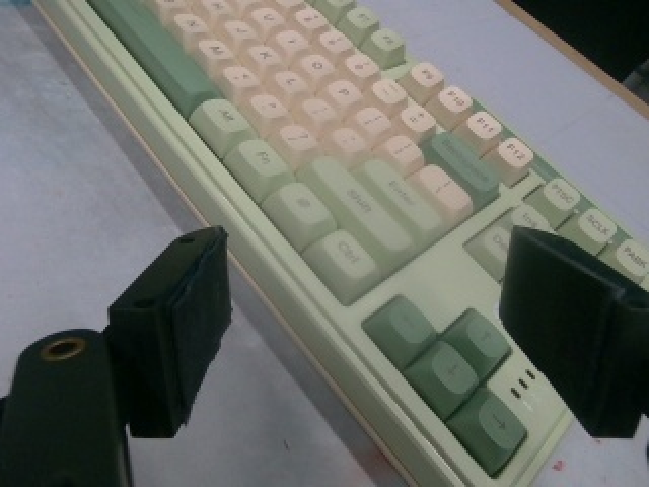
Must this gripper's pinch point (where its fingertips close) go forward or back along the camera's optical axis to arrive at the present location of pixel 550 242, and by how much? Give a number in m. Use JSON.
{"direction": "back", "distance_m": 0.025}

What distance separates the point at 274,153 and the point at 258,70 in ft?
0.164

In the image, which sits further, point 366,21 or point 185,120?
point 366,21

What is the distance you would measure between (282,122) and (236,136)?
0.84 inches

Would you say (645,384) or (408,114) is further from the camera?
(408,114)

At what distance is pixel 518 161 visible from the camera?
192 millimetres

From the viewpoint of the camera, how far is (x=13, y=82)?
180 millimetres

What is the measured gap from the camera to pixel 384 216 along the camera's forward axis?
15.9cm

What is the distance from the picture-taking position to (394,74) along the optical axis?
0.219m

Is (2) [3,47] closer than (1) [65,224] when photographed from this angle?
No

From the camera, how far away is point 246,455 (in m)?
0.128

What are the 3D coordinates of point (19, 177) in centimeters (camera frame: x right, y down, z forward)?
(-10.8, -2.3, 15.7)

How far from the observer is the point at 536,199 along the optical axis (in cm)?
19.0

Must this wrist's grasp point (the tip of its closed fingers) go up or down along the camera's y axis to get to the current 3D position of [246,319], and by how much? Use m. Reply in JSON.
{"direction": "down", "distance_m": 0.020}

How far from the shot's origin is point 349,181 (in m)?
0.163

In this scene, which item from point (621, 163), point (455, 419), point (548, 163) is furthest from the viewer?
point (621, 163)

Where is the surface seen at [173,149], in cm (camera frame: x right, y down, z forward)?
(-5.5, -3.4, 16.1)

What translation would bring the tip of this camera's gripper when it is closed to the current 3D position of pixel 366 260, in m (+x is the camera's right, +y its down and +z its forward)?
(0.003, -0.001, 0.033)

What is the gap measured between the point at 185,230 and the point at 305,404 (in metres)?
0.076

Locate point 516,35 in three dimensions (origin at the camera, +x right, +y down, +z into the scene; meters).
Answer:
(0.168, -0.182, 0.381)

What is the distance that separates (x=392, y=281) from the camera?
15.2cm

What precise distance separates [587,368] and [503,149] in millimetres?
141

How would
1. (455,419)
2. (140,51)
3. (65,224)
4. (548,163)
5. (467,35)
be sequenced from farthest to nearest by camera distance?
(467,35), (548,163), (140,51), (65,224), (455,419)

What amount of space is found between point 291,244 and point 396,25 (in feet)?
0.791

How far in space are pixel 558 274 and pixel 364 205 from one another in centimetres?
8.5

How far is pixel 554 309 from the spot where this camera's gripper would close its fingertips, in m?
0.045

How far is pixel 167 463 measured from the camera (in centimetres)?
12.1
